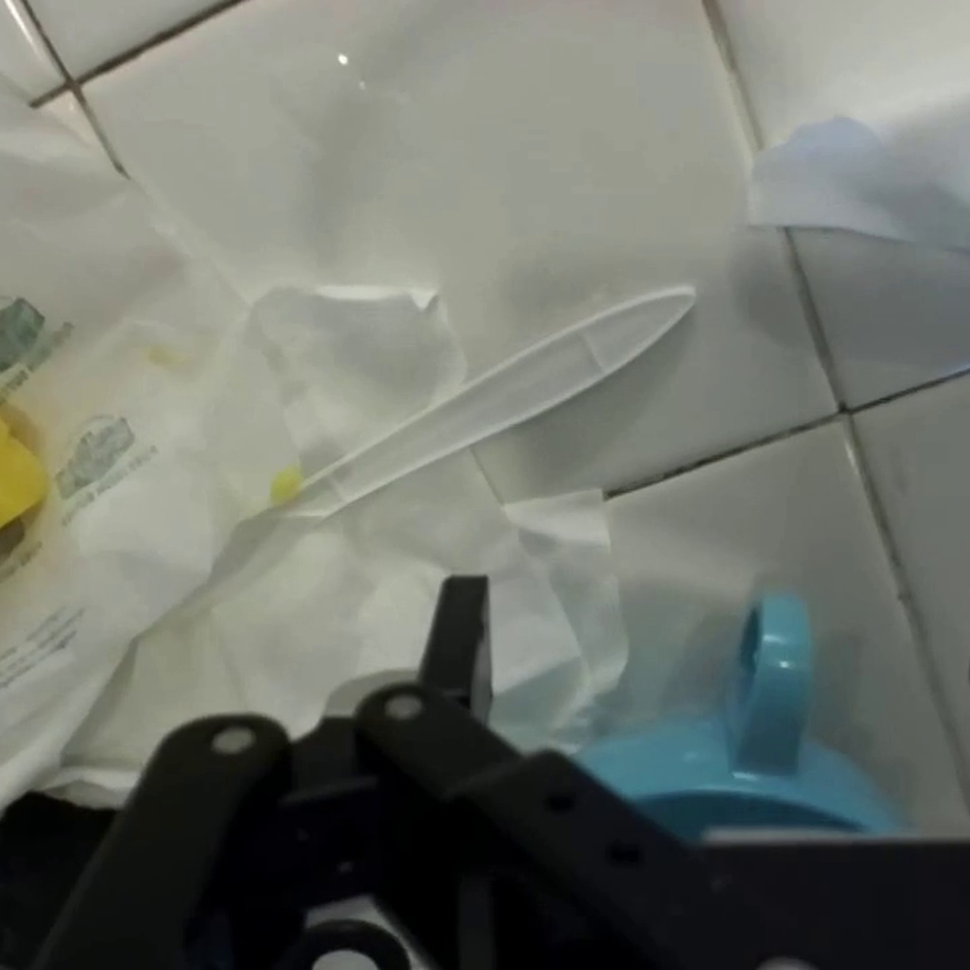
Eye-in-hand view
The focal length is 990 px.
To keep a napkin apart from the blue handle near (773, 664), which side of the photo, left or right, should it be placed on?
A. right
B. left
B
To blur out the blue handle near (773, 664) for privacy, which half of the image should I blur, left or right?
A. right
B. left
A
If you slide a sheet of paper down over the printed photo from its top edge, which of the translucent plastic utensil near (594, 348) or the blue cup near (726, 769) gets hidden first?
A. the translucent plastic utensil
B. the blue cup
A
